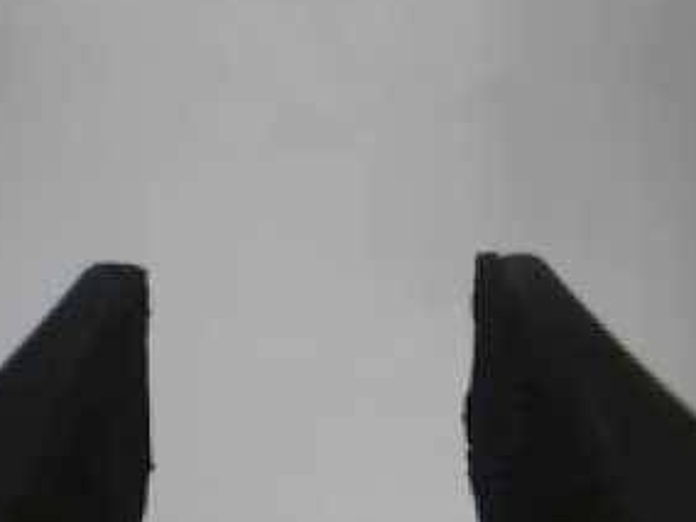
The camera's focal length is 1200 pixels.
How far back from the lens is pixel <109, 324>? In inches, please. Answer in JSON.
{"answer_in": 4.0}

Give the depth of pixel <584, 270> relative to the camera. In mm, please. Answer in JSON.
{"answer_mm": 364}

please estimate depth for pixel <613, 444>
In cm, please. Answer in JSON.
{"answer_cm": 8.6}

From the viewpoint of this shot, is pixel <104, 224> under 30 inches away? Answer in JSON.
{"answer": true}

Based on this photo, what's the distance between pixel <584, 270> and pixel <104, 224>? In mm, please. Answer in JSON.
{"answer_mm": 154}

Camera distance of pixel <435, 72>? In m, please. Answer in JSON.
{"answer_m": 0.373}

